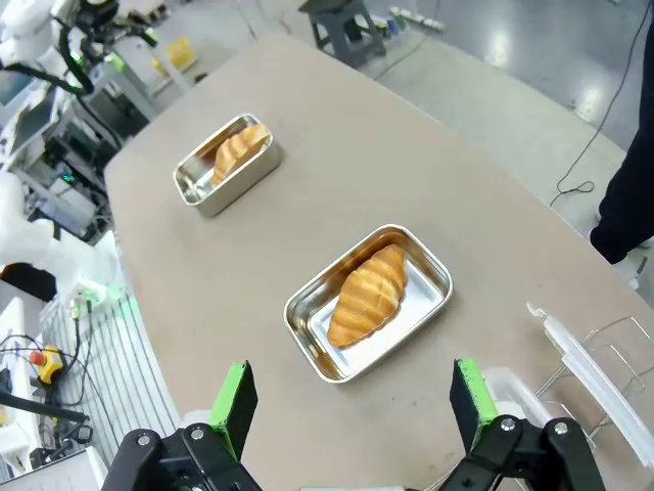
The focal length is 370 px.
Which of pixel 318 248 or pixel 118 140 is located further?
pixel 118 140

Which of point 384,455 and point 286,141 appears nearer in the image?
point 384,455

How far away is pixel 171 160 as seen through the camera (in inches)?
29.63

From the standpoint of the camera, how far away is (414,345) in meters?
0.429

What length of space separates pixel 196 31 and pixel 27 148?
231.2 centimetres

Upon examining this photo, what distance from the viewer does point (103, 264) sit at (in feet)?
2.729

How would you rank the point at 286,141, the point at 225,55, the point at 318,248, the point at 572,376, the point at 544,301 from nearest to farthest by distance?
the point at 572,376 → the point at 544,301 → the point at 318,248 → the point at 286,141 → the point at 225,55

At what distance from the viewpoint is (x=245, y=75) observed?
2.628 feet

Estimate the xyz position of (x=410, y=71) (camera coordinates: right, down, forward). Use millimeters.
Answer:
(478, -1056, 1917)

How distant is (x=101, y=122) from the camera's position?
5.927ft

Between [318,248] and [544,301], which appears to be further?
[318,248]

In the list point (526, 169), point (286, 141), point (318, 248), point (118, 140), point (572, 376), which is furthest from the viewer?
point (118, 140)

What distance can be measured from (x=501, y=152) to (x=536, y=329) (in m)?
1.371

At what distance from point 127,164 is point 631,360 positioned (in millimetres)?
1058

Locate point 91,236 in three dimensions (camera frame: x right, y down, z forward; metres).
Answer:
(-1.541, -0.120, 2.091)

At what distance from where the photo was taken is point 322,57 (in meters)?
0.734

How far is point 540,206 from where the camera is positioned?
44.6 centimetres

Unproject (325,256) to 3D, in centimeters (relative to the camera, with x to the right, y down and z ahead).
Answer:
(-0.2, 0.2, 52.1)

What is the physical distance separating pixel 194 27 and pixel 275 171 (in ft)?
12.207

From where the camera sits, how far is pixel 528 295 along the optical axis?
40.5 cm

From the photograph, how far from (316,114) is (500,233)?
0.397m

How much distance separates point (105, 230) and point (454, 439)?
91.97 inches

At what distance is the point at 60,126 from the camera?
162.1cm
